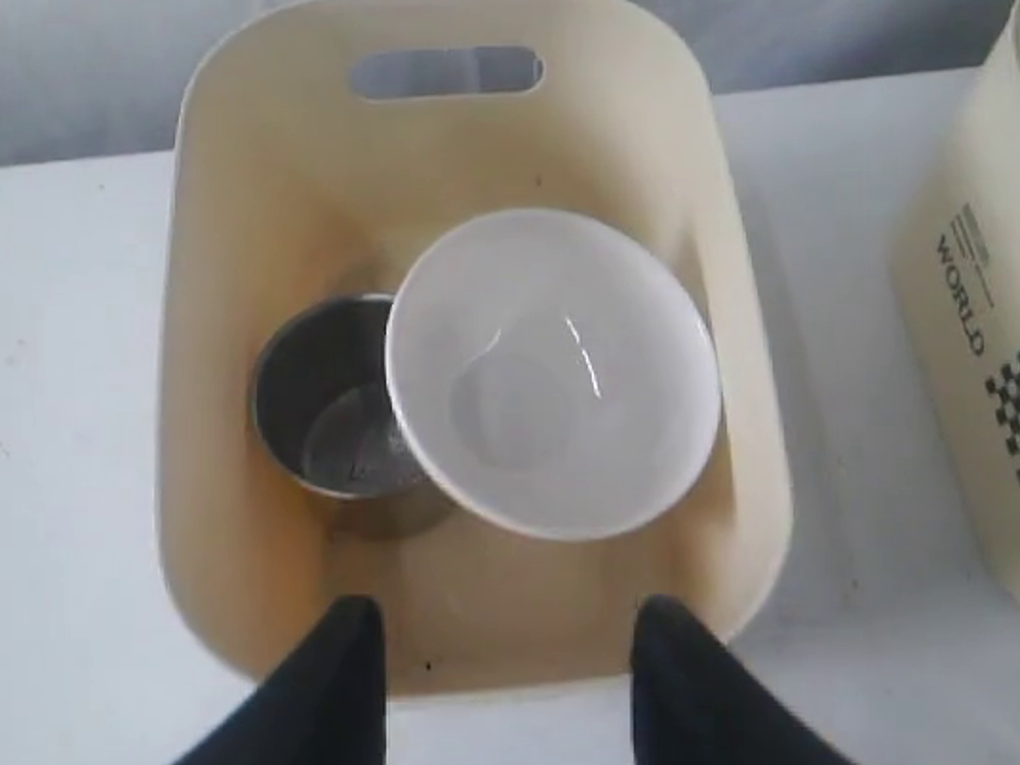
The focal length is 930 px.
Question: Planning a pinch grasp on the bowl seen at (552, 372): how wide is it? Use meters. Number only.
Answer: 0.110

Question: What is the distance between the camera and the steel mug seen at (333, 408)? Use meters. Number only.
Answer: 0.414

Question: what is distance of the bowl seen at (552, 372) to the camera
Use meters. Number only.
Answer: 0.324

